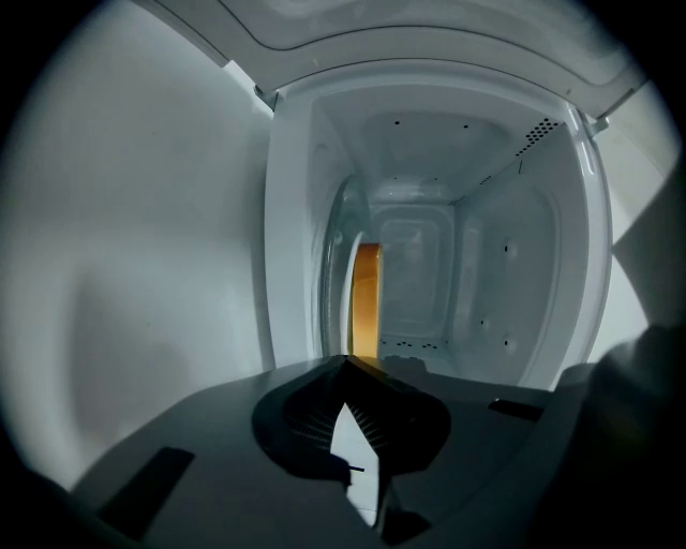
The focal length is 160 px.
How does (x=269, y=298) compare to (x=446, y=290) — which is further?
(x=446, y=290)

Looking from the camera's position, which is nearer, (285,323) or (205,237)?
(205,237)

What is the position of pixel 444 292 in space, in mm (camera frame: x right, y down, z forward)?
(207, 34, 299)

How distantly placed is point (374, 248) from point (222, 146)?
0.131 meters

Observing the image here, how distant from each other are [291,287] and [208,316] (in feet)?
0.162

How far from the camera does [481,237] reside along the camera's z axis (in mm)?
203

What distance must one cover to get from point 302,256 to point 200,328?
0.224 feet

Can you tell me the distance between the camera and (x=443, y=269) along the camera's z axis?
0.965 feet

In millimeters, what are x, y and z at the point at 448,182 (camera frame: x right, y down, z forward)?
(161, -142, 201)

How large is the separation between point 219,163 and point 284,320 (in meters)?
0.101

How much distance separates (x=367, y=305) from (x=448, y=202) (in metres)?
0.273

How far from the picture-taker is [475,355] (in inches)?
7.52

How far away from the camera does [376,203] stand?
287 millimetres

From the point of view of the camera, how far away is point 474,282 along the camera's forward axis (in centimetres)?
22.6

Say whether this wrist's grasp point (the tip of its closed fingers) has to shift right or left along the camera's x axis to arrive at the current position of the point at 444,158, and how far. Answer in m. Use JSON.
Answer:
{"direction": "right", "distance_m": 0.110}

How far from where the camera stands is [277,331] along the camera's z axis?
98 mm

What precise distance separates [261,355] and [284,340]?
0.102ft

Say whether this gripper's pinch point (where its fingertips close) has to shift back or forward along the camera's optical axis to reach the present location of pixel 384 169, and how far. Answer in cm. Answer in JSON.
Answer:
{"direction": "forward", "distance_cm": 8.4}

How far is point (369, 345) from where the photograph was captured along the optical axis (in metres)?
0.131

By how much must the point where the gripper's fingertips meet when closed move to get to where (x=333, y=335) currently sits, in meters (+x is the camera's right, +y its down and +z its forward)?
(-0.015, -0.007, 0.012)

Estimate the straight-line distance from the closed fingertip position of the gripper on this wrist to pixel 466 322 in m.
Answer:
0.244

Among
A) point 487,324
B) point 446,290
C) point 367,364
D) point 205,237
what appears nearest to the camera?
point 205,237

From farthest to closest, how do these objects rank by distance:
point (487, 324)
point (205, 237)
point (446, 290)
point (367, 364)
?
point (446, 290)
point (487, 324)
point (367, 364)
point (205, 237)

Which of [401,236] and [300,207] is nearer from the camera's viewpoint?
[300,207]

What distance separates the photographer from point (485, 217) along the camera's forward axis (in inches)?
7.35

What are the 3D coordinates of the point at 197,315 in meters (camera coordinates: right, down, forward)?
(-0.074, 0.021, 0.065)

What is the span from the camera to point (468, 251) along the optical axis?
239 millimetres
